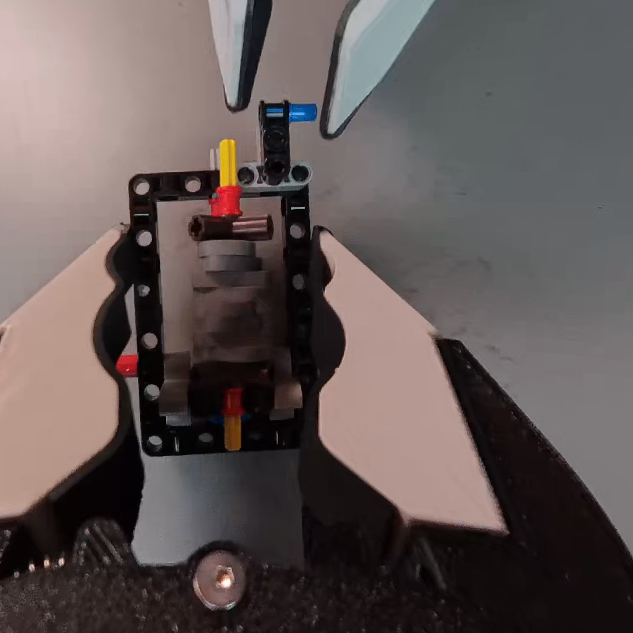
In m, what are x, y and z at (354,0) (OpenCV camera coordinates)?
(0.007, -0.074, 0.107)

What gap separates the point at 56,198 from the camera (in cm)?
16.4

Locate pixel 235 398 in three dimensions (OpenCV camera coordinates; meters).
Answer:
(-0.024, 0.022, 0.127)

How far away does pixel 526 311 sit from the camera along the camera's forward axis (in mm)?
169

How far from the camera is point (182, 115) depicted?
171 millimetres

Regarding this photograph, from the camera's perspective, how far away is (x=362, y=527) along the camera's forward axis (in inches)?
2.87

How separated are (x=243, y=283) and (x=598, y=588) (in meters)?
0.087

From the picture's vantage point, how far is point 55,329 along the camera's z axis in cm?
8.5

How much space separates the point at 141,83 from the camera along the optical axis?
0.172m

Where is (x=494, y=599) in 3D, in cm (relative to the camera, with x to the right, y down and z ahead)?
(1.9, 3.2, 6.2)

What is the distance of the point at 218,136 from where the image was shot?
0.561ft

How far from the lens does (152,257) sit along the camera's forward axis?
0.132m

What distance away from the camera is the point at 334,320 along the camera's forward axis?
0.103 metres
